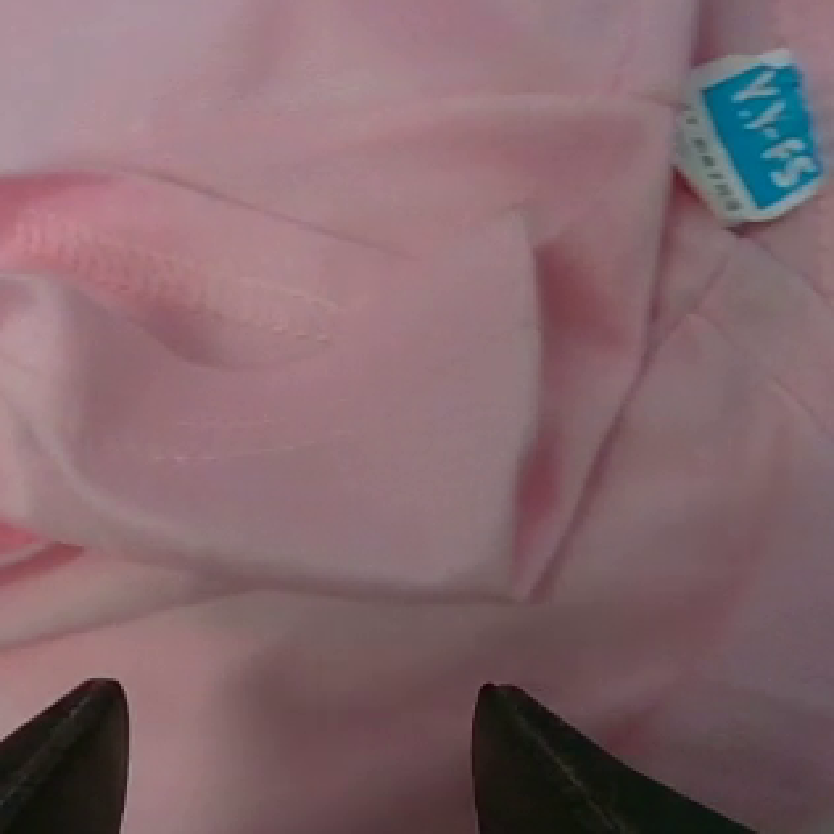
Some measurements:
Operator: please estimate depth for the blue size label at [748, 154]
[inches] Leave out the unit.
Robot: 6.0
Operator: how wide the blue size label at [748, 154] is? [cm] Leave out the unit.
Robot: 1.9
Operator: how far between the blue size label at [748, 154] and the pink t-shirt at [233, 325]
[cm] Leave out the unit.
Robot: 8.3
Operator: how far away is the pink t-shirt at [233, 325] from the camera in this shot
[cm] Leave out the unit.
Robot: 17.1
